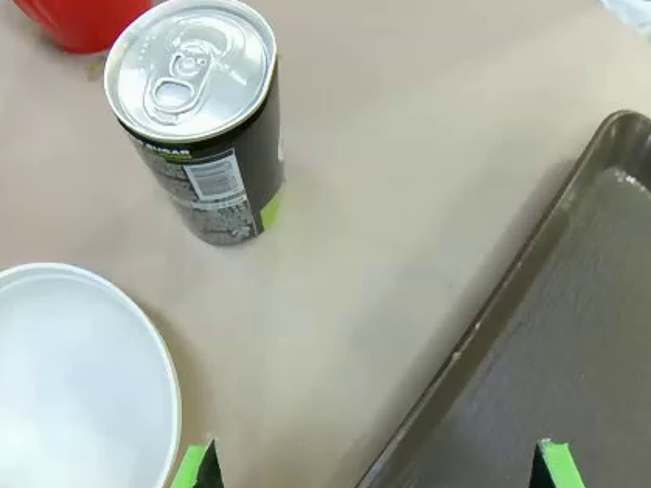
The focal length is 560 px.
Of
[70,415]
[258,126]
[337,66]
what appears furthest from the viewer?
[337,66]

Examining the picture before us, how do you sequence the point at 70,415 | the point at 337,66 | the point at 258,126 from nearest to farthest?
the point at 258,126 → the point at 70,415 → the point at 337,66

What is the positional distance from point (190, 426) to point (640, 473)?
0.733ft

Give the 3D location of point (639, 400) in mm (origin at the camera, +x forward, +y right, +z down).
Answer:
(248, 159, 77)

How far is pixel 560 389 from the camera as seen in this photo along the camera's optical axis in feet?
0.812

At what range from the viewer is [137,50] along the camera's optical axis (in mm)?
159

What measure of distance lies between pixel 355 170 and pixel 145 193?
0.102 m

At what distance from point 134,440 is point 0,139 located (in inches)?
6.87

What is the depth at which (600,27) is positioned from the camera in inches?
12.11

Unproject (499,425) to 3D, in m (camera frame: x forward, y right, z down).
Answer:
(0.242, 0.080, 0.083)

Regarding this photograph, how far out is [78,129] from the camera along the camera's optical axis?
272 millimetres

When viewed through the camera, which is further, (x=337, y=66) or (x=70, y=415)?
(x=337, y=66)

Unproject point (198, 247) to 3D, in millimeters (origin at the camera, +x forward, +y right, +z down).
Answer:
(259, -60, 1)

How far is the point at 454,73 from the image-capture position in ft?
0.953

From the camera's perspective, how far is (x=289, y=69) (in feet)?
0.937

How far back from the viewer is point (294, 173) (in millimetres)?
271

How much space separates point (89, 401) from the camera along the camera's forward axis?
0.781 ft

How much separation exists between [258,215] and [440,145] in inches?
4.12

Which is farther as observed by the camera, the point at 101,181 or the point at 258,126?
the point at 101,181

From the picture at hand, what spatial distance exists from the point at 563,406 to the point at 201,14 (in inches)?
8.97

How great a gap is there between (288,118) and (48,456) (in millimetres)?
200

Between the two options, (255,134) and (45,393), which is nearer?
(255,134)

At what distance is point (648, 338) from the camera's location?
0.257m
